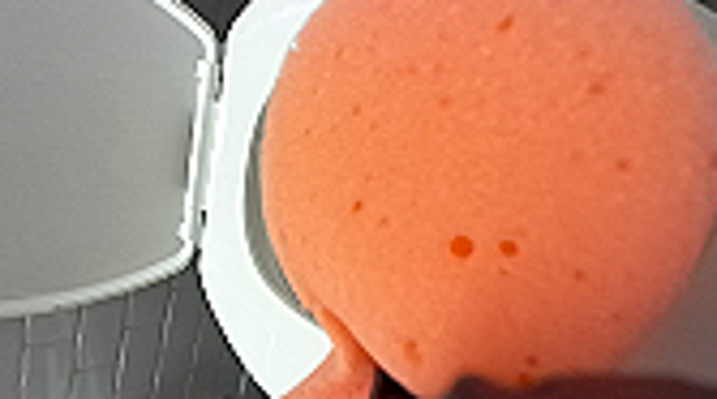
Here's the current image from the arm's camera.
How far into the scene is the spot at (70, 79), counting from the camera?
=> 37.2 cm
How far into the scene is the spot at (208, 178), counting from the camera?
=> 42.9 cm
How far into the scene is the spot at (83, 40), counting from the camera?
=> 37.1 cm
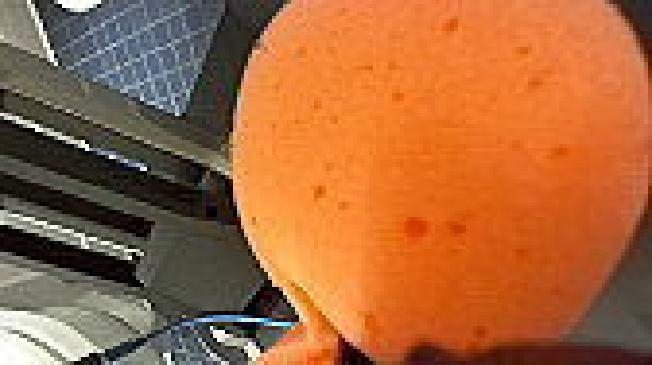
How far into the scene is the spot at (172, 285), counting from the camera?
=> 24.7 cm
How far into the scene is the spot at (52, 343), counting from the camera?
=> 53.0 cm
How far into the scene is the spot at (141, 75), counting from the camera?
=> 83.6 cm
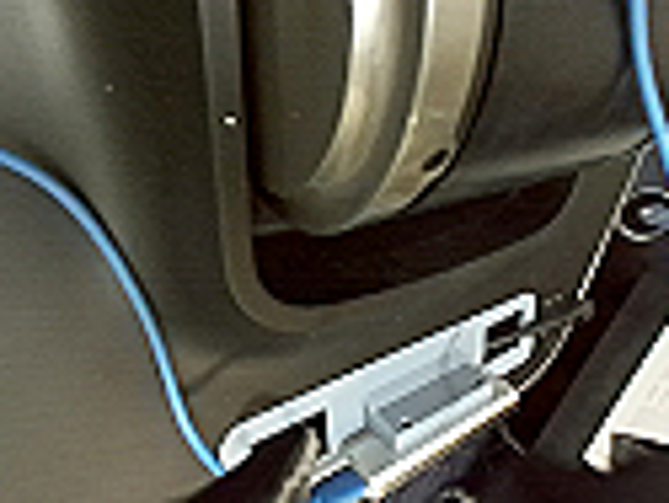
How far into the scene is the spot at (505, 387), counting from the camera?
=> 26.4 cm
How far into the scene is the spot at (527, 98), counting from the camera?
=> 11.8 cm
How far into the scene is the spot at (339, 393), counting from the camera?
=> 23.3 cm
